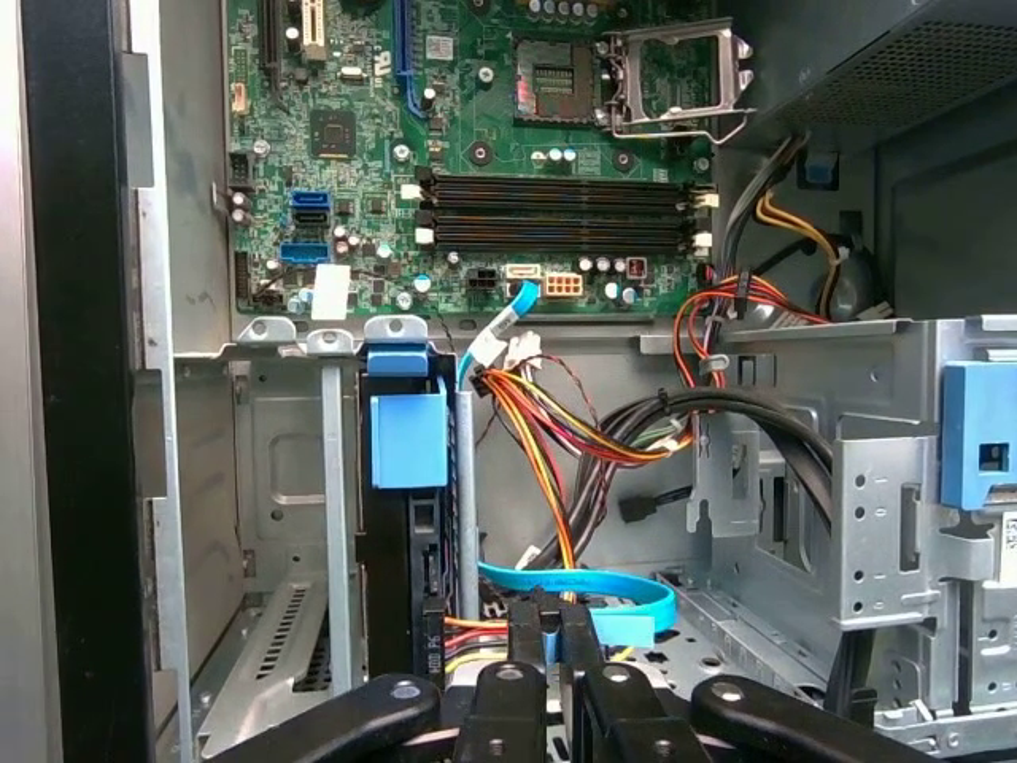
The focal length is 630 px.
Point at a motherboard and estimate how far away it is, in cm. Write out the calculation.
Position in the image: (421, 143)
Opposite edges: (229, 158), (709, 158)
Size in the image = 709 - 229 = 480 px
Actual size ~ 24.1 cm
Depth = focal length * actual size / size in the image = 630 * 24.1 / 480 = 31.6 cm
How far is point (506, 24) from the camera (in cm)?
31.5
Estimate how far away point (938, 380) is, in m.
0.200
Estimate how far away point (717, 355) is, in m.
0.308
